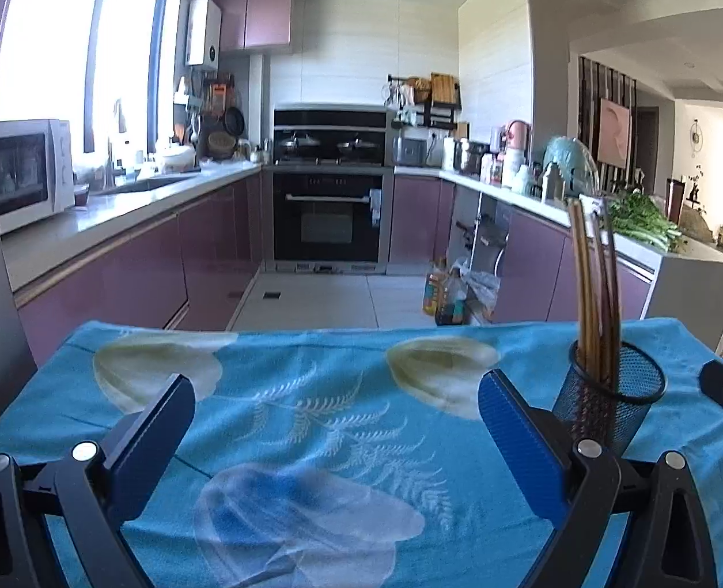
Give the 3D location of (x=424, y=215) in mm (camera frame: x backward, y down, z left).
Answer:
(-2485, -560, -460)

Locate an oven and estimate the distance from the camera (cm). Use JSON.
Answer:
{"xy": [328, 202], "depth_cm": 240.3}

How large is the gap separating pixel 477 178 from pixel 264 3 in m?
2.09

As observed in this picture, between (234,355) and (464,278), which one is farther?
(464,278)

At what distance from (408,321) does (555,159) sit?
1.21 metres

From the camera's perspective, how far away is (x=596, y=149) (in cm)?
289.4

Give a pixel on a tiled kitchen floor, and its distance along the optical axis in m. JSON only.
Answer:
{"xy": [320, 301], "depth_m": 2.195}

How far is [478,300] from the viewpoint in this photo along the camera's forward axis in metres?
1.81

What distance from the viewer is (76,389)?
10.83 inches

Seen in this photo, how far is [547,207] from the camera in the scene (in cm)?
109.6

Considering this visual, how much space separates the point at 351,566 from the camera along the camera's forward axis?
0.587 feet

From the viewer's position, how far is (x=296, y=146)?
2.38 metres

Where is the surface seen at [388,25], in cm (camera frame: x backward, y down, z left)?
(-234.0, -223.1, -27.3)

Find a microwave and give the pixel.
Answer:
(29, 173)

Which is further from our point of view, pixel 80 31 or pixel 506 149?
pixel 506 149

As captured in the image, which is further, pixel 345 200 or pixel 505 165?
pixel 345 200

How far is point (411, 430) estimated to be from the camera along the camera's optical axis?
0.992 feet

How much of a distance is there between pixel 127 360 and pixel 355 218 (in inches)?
87.68

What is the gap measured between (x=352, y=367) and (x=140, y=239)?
0.72m

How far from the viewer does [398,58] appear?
8.118ft
